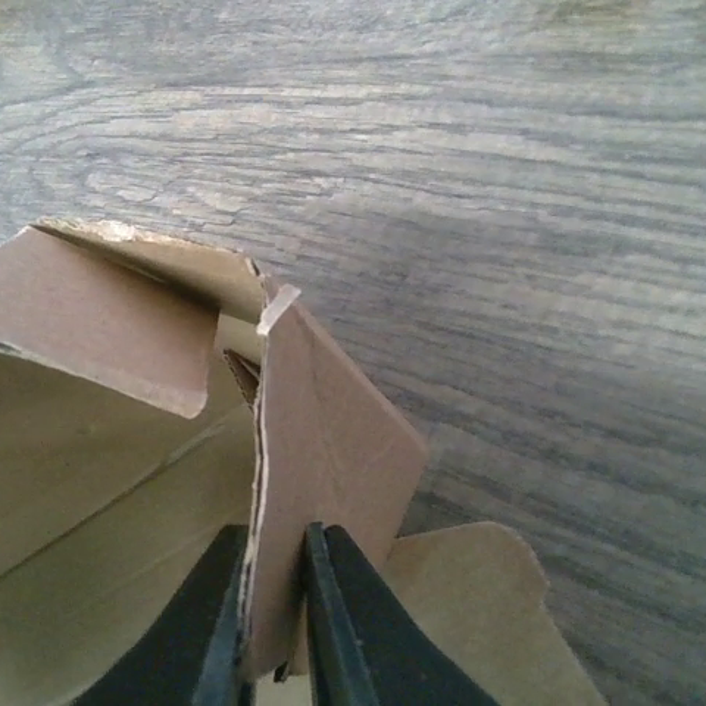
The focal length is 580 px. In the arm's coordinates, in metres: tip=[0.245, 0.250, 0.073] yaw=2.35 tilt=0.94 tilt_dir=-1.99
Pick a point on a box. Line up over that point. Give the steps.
Box: at (34, 441)
Where the gripper would land: (390, 576)
Error right in the image: about -0.076 m
Error up in the image: about 0.031 m
Image right, in the arm's axes = (cos(yaw), sin(yaw)) = (cos(2.35), sin(2.35)) = (-0.703, 0.711)
Image up, in the arm's axes = (-sin(yaw), cos(yaw)) = (-0.711, -0.703)
Move = error right * image right + error up * image up = -0.076 * (-0.703, 0.711) + 0.031 * (-0.711, -0.703) = (0.031, -0.076) m
Target = tip + move = (0.245, 0.250) + (0.031, -0.076) = (0.276, 0.174) m
Distance to move = sqrt(0.031^2 + (-0.076)^2) = 0.082 m
Lined up to begin with (within 0.02 m)? 0.082 >= 0.02, so no
